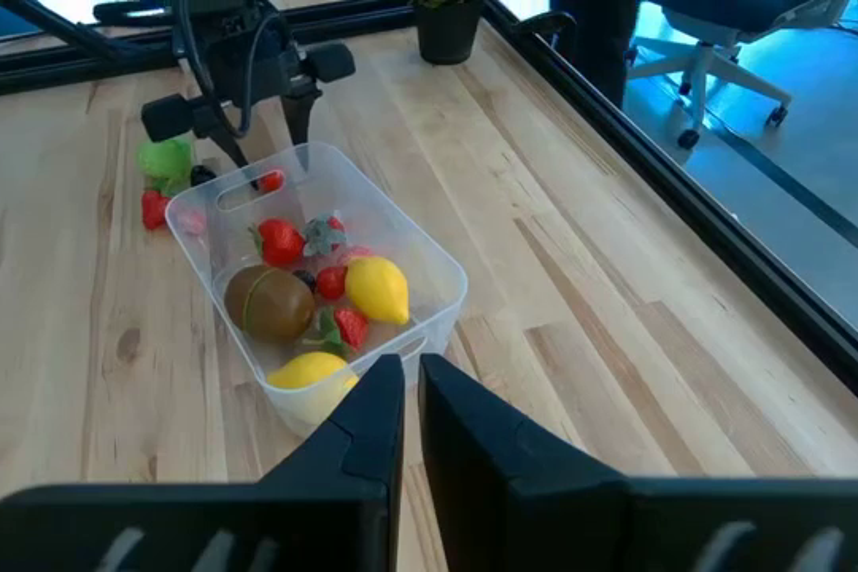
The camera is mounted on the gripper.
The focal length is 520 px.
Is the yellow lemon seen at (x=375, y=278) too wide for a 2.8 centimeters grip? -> Yep
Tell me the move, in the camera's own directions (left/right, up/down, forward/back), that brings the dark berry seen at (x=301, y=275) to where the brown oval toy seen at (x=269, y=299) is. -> Left by 1.8 centimeters, down by 1.7 centimeters, back by 3.4 centimeters
